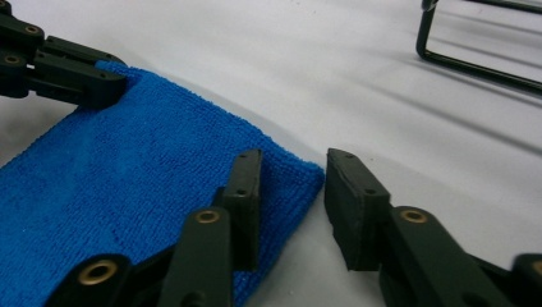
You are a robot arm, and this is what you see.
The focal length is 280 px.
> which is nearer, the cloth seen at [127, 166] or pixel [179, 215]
pixel [179, 215]
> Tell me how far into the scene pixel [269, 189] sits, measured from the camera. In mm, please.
~98 millimetres
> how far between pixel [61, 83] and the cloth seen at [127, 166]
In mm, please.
~62 millimetres
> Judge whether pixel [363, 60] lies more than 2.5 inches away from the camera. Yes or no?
yes
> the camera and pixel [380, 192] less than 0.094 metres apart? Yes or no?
yes
